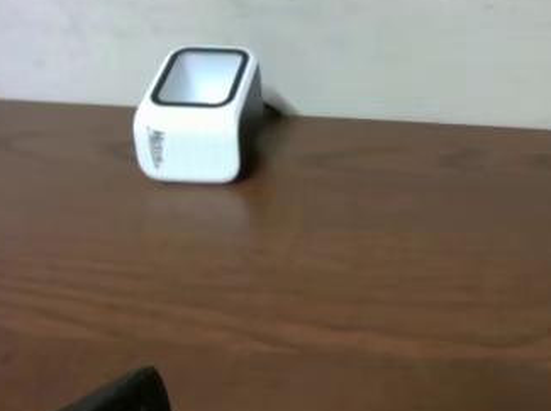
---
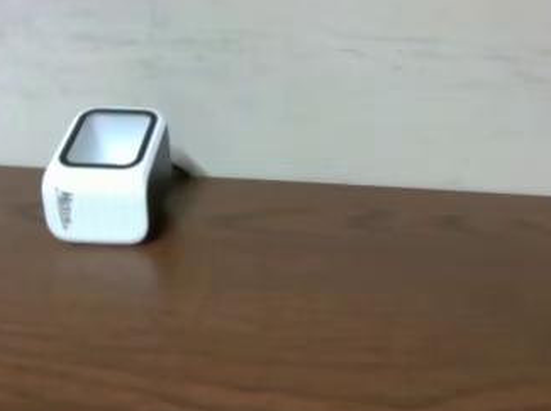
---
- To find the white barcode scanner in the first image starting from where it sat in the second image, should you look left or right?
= right
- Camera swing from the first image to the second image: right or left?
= right
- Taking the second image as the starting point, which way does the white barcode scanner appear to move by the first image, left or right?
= right
